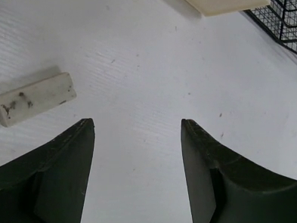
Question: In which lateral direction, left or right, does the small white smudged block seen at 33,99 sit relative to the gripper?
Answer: left

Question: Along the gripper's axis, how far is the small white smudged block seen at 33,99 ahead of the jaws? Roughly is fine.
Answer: 4 centimetres

